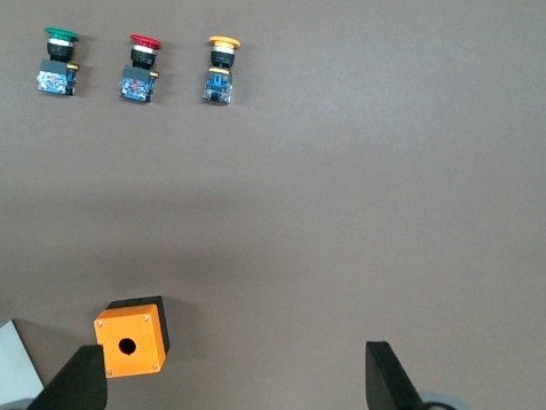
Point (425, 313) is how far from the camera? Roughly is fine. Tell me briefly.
62 centimeters from the camera.
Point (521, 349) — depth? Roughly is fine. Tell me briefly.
The camera is 63 centimeters from point (521, 349).
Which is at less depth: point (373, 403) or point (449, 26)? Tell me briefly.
Closer: point (373, 403)
